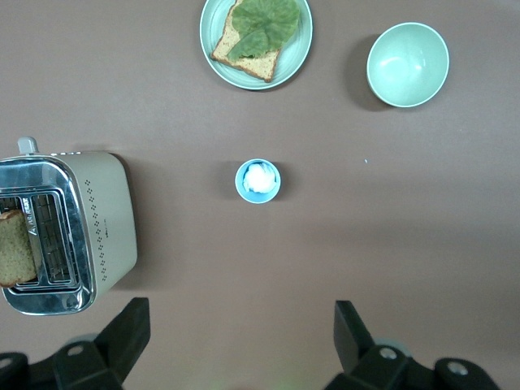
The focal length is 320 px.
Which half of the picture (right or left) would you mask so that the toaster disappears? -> Left
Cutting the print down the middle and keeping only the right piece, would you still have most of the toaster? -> No
